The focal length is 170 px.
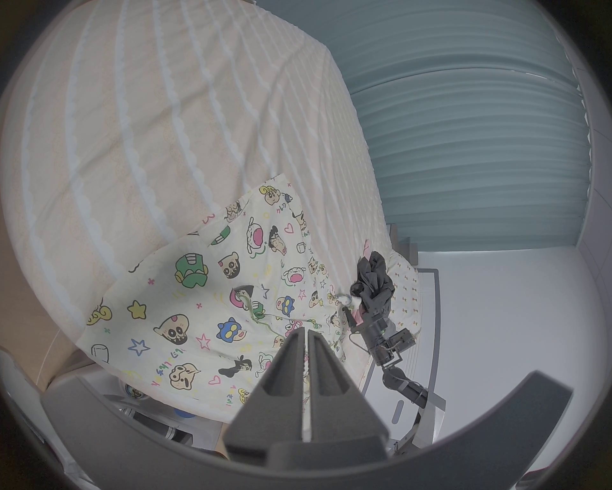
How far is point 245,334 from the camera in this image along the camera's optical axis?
25.6cm

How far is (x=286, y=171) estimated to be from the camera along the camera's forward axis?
1.160 feet

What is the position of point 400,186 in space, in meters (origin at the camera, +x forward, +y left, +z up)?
(1.347, -0.861, 0.537)

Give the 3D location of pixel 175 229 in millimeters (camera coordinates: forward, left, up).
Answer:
(180, 168, 20)

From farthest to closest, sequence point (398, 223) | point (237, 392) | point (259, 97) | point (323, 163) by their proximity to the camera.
point (398, 223), point (323, 163), point (259, 97), point (237, 392)

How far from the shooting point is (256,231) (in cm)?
27.4

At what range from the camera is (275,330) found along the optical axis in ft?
0.98

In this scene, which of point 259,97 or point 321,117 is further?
point 321,117

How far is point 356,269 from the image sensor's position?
0.69 m

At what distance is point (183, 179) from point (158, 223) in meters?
0.07

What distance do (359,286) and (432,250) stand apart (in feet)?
5.15

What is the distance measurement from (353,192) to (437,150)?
1.02 meters

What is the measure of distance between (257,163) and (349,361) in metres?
0.82

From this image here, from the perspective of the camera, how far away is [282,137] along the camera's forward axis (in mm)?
348

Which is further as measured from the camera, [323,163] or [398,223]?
[398,223]

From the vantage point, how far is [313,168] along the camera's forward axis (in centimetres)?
44.3

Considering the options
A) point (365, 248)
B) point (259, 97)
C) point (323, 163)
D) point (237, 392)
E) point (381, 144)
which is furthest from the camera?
point (381, 144)

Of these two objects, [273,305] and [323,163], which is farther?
[323,163]

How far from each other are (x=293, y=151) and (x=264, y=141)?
9.7cm

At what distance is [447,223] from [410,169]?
2.273ft

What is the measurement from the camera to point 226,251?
9.35 inches

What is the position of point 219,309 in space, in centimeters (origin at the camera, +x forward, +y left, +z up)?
(21.9, 12.8, -9.5)

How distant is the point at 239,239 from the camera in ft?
0.83
